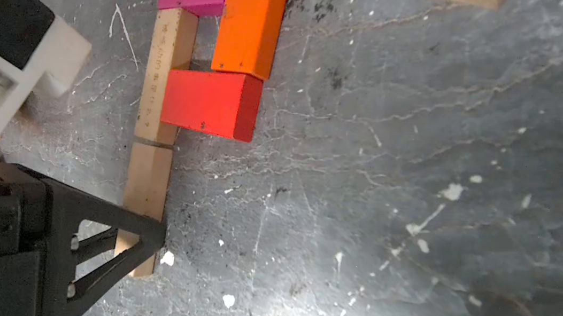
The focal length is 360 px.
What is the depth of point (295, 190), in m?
0.17
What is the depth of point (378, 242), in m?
0.14
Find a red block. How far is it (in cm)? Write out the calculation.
Pixel: (210, 102)
Opposite edges: (205, 132), (217, 73)
Apparent span = sqrt((217 - 205)^2 + (132 - 73)^2) = 60 px
Actual span ≈ 3.0 cm
Distance = focal length * actual span / apparent span = 360 * 3.0 / 60 = 18.0 cm
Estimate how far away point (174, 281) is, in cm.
21.6
